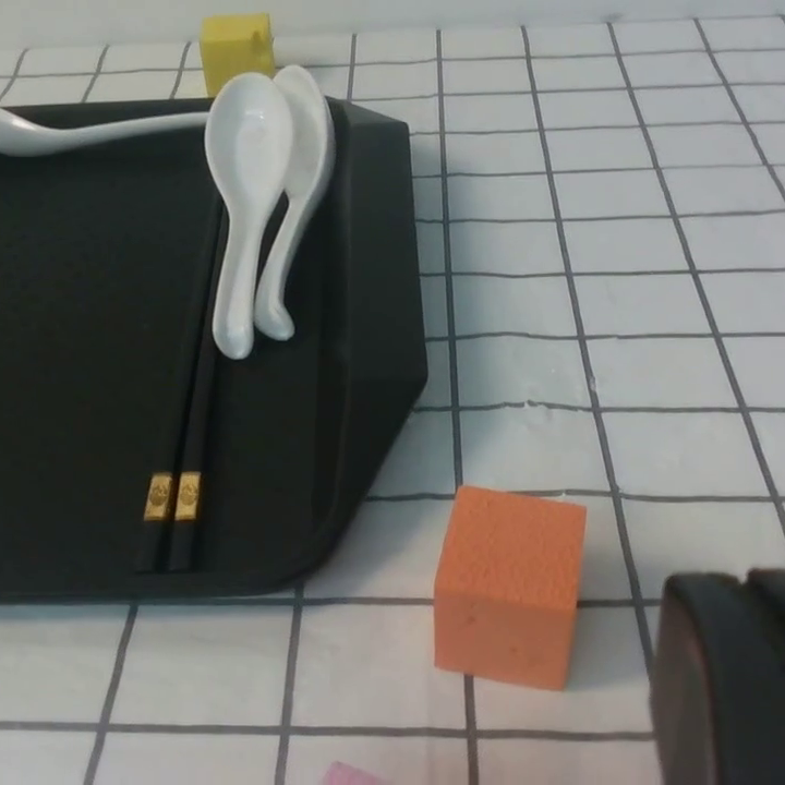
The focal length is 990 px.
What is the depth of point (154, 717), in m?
0.262
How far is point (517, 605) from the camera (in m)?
0.241
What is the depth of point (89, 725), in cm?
26.2
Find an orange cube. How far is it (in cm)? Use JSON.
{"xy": [508, 583], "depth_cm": 24.4}
